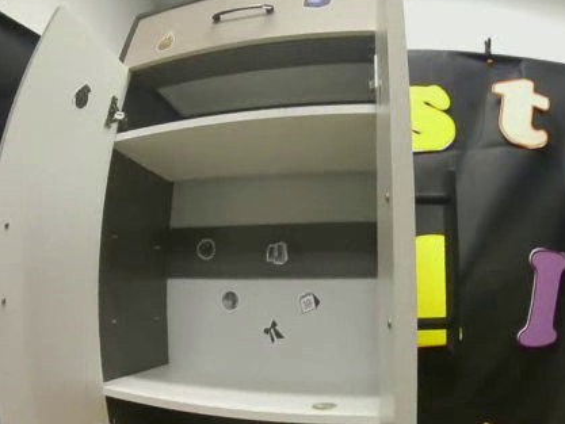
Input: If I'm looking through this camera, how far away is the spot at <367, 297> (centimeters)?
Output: Roughly 84.4 centimeters from the viewpoint.
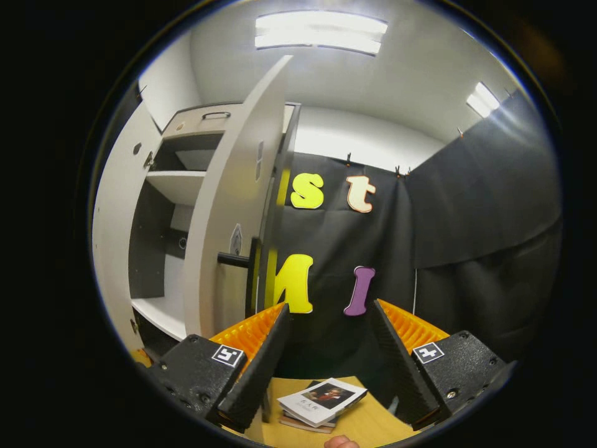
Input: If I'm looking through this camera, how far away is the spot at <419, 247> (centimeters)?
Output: Roughly 79.1 centimeters from the viewpoint.
